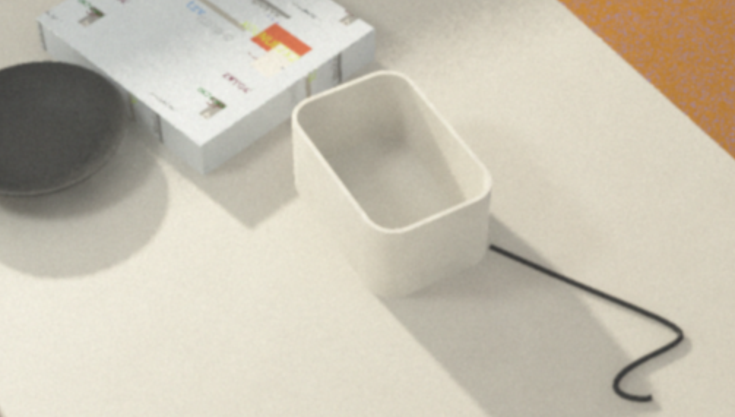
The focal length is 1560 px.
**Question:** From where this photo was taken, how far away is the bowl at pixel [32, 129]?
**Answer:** 1.54 m.

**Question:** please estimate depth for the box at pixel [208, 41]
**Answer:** 1.57 m.

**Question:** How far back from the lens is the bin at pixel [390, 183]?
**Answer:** 1.49 m.

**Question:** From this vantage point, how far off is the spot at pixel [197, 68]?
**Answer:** 1.54 m.

